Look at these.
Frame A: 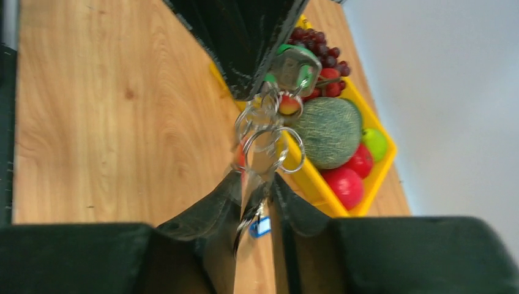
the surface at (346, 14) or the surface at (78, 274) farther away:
The surface at (346, 14).
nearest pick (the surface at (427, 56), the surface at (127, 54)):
The surface at (127, 54).
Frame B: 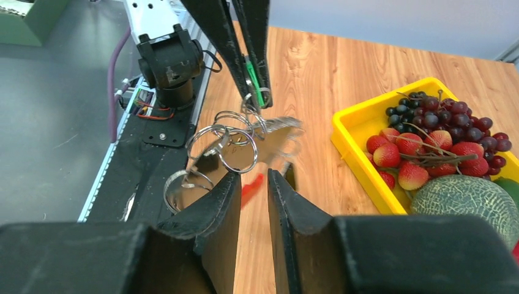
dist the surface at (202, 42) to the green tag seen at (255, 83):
45.5 cm.
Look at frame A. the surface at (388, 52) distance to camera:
68.0 cm.
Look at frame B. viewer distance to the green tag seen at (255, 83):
13.6 cm.
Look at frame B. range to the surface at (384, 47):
61.9 cm.
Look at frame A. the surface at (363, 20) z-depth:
73.6 cm.
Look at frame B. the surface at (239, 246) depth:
38.0 cm.
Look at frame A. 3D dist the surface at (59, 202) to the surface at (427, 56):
74.1 cm.
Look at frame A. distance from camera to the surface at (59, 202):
28.0 cm.
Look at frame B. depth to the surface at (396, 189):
43.3 cm.
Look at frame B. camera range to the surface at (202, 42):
53.9 cm.
